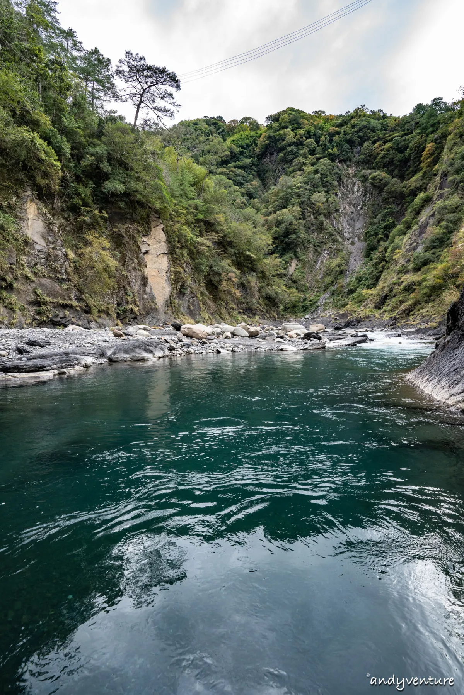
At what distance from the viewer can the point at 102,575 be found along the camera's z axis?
1.83 metres

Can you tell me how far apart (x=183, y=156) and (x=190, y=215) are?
28.1ft

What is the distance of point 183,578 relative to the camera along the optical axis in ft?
5.99

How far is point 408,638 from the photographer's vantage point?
1438 mm

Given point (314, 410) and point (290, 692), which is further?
point (314, 410)

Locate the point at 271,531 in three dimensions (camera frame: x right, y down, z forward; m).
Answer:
(0.30, 1.37, 2.24)

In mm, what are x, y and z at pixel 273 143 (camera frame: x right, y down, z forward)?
(8032, -39563, 58156)

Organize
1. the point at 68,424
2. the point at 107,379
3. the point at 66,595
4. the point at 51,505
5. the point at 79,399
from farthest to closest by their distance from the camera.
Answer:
the point at 107,379
the point at 79,399
the point at 68,424
the point at 51,505
the point at 66,595

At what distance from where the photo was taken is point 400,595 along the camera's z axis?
1675 mm

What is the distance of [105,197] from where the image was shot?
57.9ft

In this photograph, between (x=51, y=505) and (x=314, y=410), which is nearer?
(x=51, y=505)

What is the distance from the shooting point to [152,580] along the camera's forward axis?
1809mm

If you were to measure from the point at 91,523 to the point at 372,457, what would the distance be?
2886 millimetres

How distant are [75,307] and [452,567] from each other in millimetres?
15037

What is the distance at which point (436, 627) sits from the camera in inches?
58.3

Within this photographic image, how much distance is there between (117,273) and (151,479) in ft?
52.2

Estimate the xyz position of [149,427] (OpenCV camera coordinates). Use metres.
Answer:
(-1.23, 1.20, 4.49)

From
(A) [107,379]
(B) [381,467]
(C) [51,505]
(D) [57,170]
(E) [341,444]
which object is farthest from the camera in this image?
(D) [57,170]

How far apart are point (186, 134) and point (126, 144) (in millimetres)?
35989

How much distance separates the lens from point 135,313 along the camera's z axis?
17.2m

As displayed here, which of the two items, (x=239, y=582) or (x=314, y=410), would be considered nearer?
(x=239, y=582)

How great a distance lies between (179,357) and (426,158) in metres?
45.0

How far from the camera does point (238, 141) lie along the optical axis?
6294 centimetres
